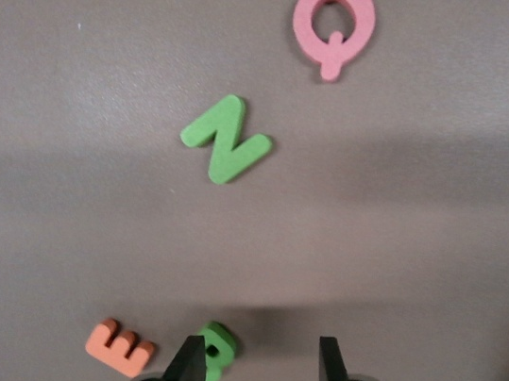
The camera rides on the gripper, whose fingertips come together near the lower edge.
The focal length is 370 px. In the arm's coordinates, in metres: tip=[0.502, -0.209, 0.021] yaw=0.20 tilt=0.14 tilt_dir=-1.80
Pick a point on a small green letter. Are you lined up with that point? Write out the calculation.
Small green letter: pixel (215, 351)
Going straight down, the gripper lands at: (267, 335)
Error right in the picture ≈ -0.028 m
Error up in the picture ≈ -0.008 m
Picture right, in the arm's axes = (cos(yaw), sin(yaw)) = (cos(0.20), sin(0.20)) = (0.980, 0.199)
Picture up, in the arm's axes = (-sin(yaw), cos(yaw)) = (-0.199, 0.980)
Move = error right · picture right + error up · picture up = -0.028 · (0.980, 0.199) + (-0.008) · (-0.199, 0.980) = (-0.026, -0.013) m
New position = tip + move = (0.502, -0.209) + (-0.026, -0.013) = (0.476, -0.222) m
Length of the move = √((-0.026)² + (-0.013)²) = 0.029 m
Lined up (within 0.02 m)? 0.029 ≥ 0.02, so no
